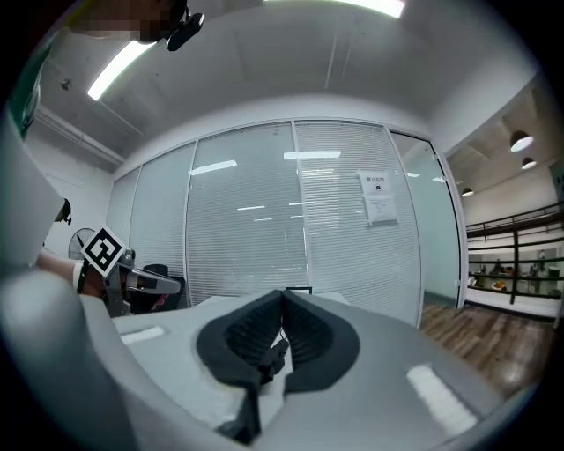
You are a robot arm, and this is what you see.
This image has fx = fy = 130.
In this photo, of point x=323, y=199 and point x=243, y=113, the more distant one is point x=243, y=113.
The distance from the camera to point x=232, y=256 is 1052 millimetres.
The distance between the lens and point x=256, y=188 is 1127 millimetres.
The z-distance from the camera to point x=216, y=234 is 1088 millimetres.
